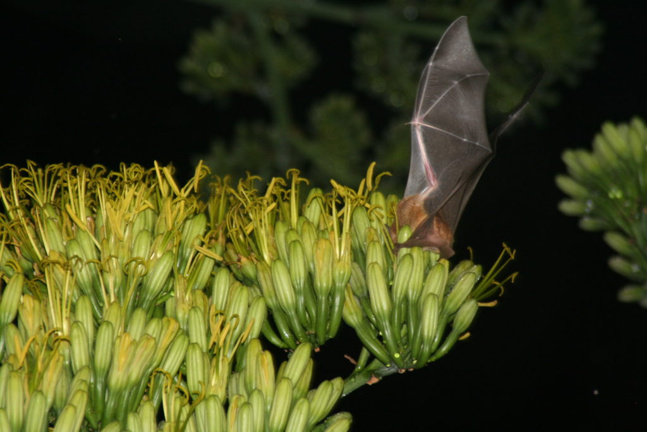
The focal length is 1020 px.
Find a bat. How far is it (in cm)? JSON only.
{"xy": [447, 141], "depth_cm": 78.1}
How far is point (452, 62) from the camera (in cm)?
80.0
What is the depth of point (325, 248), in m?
0.72
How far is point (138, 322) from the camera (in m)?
0.66
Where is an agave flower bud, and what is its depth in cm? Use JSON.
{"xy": [378, 293], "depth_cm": 71.4}
